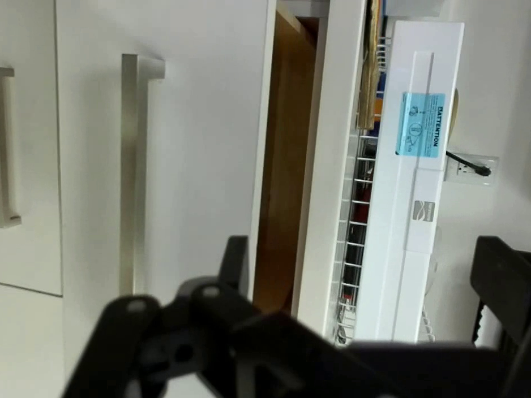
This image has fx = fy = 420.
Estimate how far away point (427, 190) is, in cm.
63.4
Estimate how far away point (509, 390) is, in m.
0.073
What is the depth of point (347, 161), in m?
0.510
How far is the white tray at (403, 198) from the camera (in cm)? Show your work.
Physical size ≈ 10.2 cm
Edge pixels: (374, 177), (442, 186)
Size in the image = √((442 − 374)² + (186 − 177)²) = 69 px
Depth = focal length × physical size ÷ size in the image = 420 × 10.2 ÷ 69 = 62.1 cm
